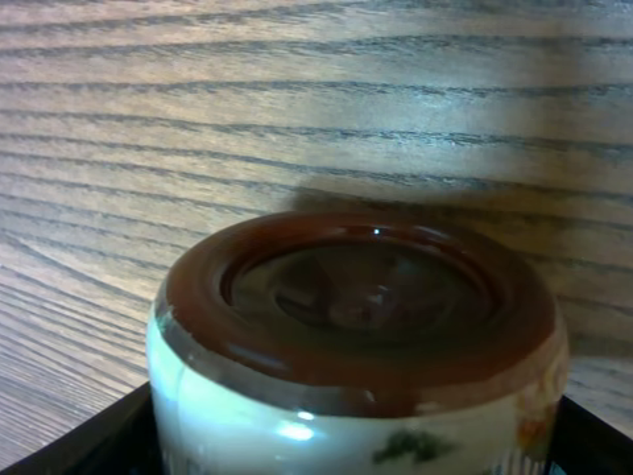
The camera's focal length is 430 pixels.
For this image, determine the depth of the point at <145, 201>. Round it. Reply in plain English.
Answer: 5 inches.
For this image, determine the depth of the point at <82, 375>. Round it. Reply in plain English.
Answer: 7 inches.
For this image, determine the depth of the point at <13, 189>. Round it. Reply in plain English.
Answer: 6 inches.
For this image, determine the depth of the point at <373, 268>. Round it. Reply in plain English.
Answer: 3 inches.
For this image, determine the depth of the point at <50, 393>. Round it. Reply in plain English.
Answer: 7 inches.
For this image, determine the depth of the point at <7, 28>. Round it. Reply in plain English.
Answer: 5 inches.
